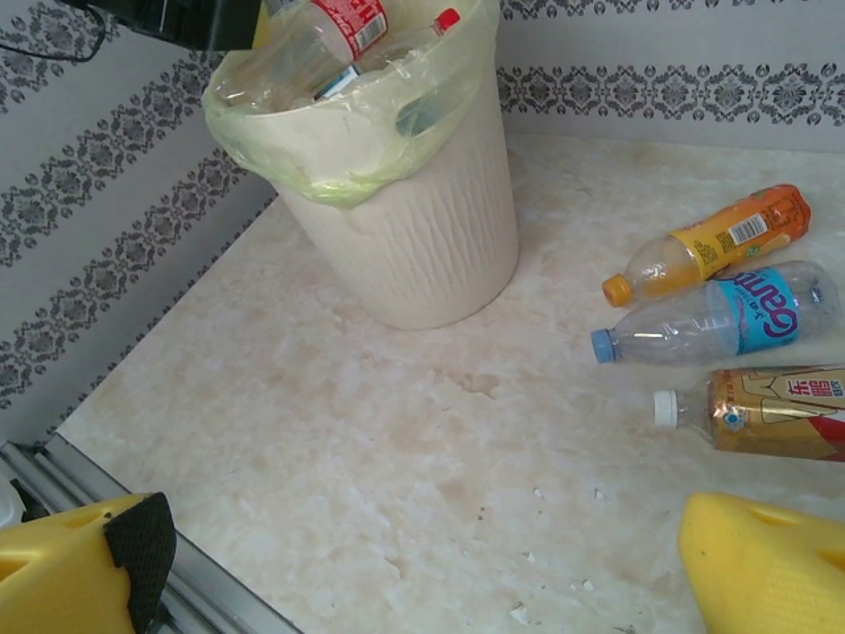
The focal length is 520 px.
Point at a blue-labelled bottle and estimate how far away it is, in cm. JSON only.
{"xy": [761, 309], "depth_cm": 42.5}
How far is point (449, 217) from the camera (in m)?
0.483
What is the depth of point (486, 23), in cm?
40.3
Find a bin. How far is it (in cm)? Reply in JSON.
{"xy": [405, 208], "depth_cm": 45.5}
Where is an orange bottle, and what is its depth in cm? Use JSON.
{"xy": [758, 225], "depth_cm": 49.3}
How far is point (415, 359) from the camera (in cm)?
58.7
